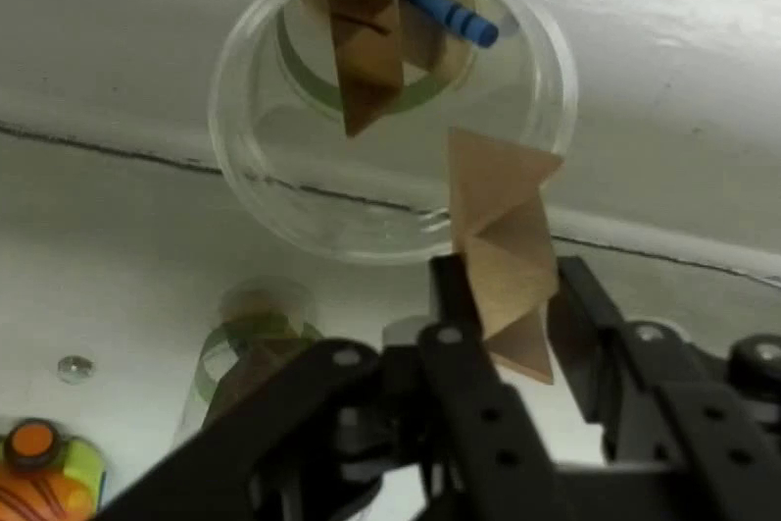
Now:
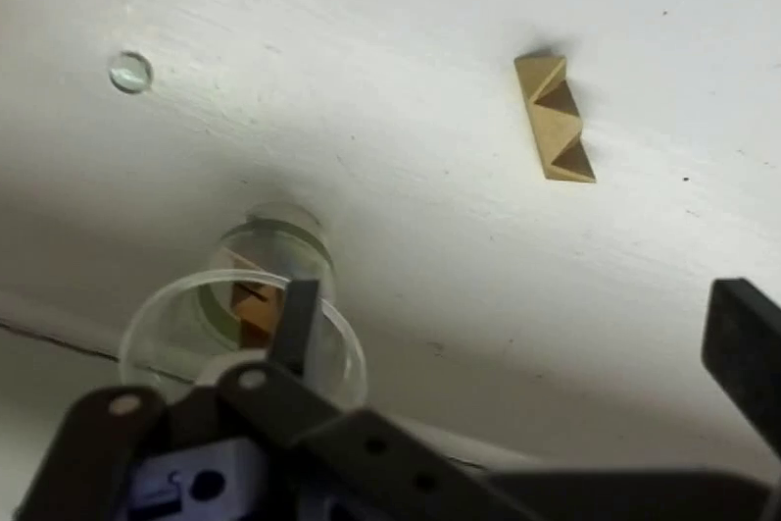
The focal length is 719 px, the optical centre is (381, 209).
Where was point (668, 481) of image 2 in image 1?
on the gripper
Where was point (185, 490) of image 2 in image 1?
on the gripper
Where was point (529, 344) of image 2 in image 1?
[689, 89]
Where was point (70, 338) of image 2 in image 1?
[95, 141]
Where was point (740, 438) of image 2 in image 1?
out of view
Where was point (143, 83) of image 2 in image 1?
out of view
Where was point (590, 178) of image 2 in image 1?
out of view
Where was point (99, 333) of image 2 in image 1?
[133, 129]
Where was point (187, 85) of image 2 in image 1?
out of view
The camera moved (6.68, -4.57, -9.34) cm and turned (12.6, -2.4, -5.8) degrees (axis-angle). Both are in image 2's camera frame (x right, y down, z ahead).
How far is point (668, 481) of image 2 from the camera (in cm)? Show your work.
Same point in image 1: it moves with the camera, so can't triangulate
Depth ≈ 9.4 cm
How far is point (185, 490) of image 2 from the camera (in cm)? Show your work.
Same point in image 1: it moves with the camera, so can't triangulate
Depth ≈ 11.2 cm
